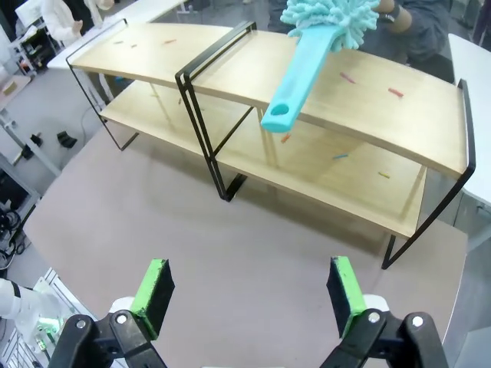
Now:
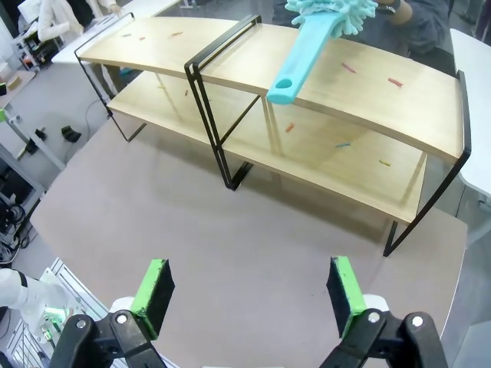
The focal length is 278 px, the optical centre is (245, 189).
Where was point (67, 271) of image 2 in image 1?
[61, 281]
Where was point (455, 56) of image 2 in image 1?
[453, 61]
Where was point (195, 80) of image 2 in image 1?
[186, 91]
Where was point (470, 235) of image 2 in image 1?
[470, 243]
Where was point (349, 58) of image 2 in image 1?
[348, 67]
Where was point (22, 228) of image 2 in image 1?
[18, 234]
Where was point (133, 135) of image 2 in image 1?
[126, 144]
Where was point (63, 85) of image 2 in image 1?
[59, 90]
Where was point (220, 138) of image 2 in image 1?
[213, 149]
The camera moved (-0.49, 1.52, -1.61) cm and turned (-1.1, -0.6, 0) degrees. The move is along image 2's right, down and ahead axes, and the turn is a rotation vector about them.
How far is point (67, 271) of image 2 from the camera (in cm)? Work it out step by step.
Same point in image 1: (61, 281)
Lens distortion: too large to triangulate
Estimated depth ~ 79.0 cm
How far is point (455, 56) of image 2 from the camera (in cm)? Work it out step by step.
Same point in image 1: (453, 61)
Lens distortion: too large to triangulate
Estimated depth ~ 89.5 cm
